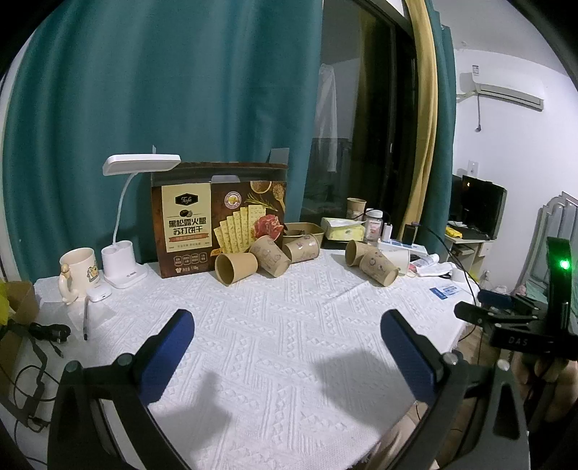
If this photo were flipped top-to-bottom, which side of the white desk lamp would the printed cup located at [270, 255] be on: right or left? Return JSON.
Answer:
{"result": "right"}
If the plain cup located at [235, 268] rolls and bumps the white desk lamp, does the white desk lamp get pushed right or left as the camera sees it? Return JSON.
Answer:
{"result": "left"}
